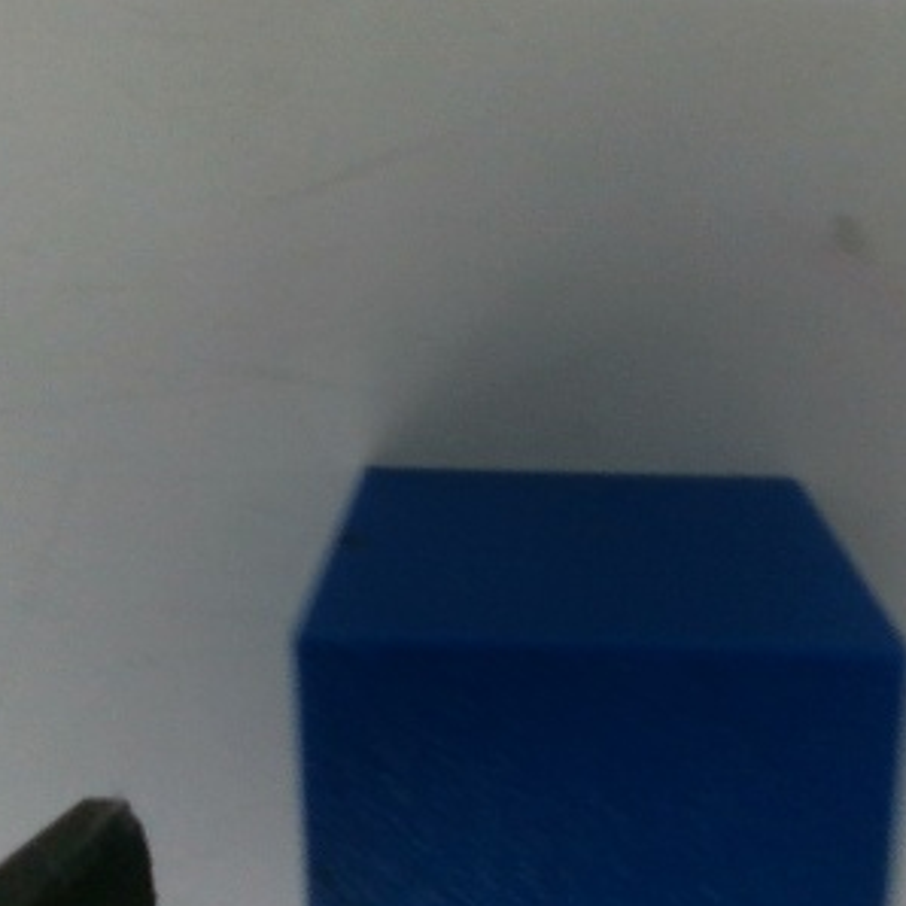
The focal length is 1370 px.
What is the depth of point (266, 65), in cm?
15.1
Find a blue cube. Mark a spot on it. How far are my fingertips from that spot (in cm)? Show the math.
Where the fingertips would meet: at (572, 901), depth: about 11.9 cm
Blue cube: at (600, 658), depth: about 12.1 cm
Forward = object depth - fingertip depth = 12.1 - 11.9 = 0.2 cm
Right of the fingertips: about 0.3 cm
Down from the fingertips: about -2.1 cm
Distance = sqrt(forward^2 + right^2 + down^2) = sqrt(0.2^2 + 0.3^2 + (-2.1)^2) = 2.1 cm
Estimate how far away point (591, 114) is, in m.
0.151
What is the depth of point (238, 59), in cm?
15.1
